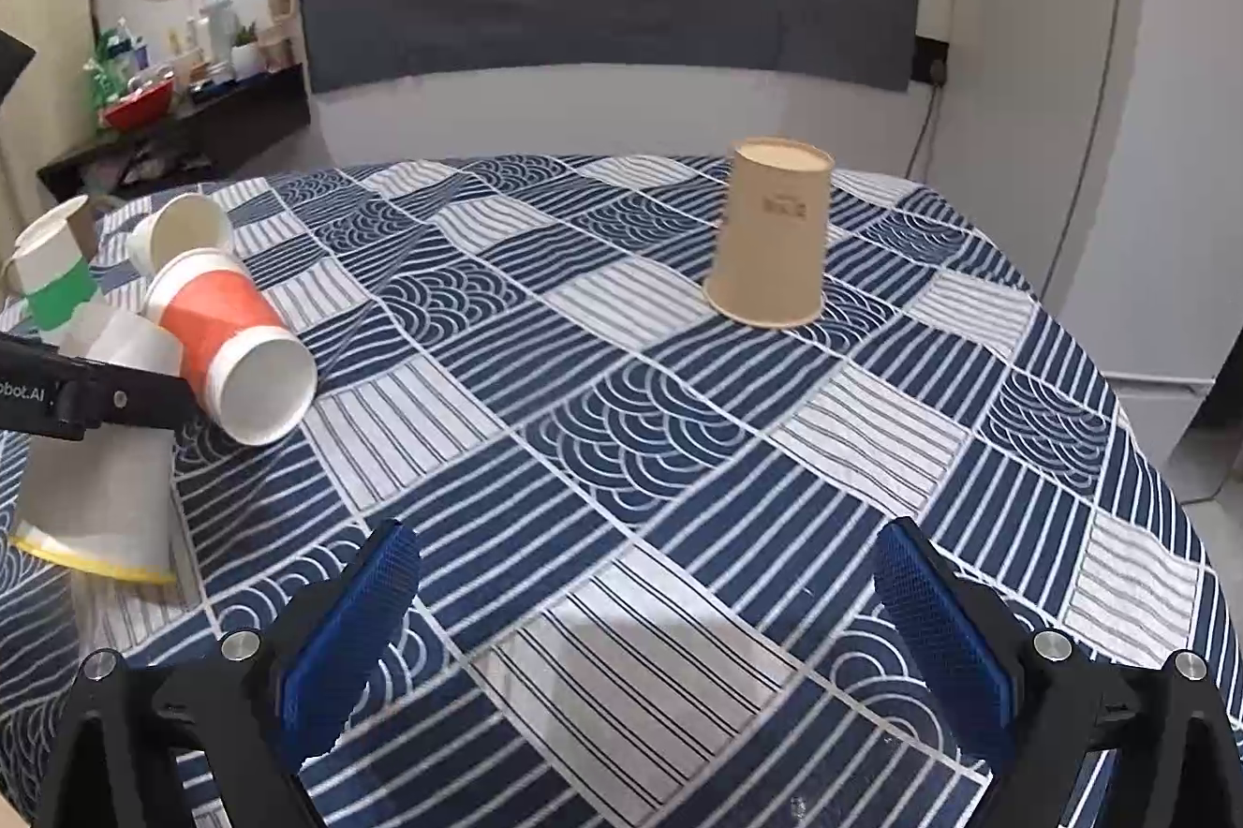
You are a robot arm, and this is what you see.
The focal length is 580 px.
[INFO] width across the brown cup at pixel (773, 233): 56 mm.
